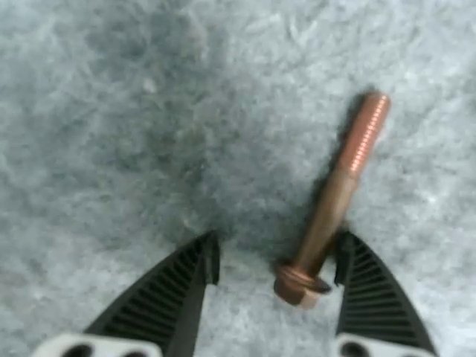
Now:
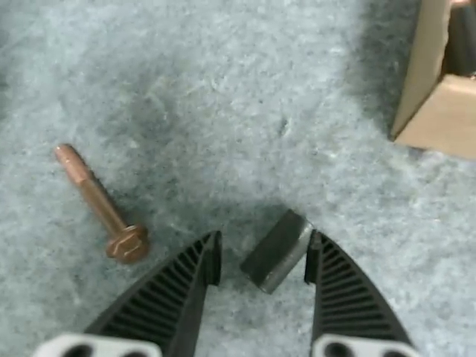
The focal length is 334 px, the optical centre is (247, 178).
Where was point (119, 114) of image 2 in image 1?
[134, 19]
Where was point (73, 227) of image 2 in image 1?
[44, 180]
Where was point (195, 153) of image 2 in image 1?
[241, 123]
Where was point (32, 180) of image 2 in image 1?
out of view
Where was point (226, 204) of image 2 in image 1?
[269, 210]
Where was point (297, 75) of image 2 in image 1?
[424, 45]
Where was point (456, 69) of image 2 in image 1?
out of view
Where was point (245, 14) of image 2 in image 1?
out of view
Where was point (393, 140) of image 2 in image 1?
out of view
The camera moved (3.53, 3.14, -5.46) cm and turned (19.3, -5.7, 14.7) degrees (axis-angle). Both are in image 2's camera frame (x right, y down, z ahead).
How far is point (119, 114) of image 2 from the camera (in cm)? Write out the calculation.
Same point in image 1: (134, 19)
Lens distortion: small
Corrected for the turn = (134, 19) rotated by (-19.3, 5.7, -14.7) degrees = (158, 169)
Disparity in y = 169 - 114 = 55 px
Pixels from centre = 169 - 178 = -9 px
Depth = (focal length · move down - pixels from centre · move ahead) / disparity = (334 · 3.14 - (-9) · (-5.46)) / 55 = (1048.76 - 49.14) / 55 = 999.62 / 55 = 18.2 cm
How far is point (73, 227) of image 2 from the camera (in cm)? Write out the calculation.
Same point in image 1: (44, 180)
Lens distortion: small
Corrected for the turn = (44, 180) rotated by (-19.3, 5.7, -14.7) degrees = (94, 343)
Disparity in y = 343 - 227 = 116 px
Pixels from centre = 343 - 178 = 165 px
Depth = (focal length · move down - pixels from centre · move ahead) / disparity = (334 · 3.14 - 165 · (-5.46)) / 116 = (1048.76 - (-900.9)) / 116 = 1949.66 / 116 = 16.8 cm
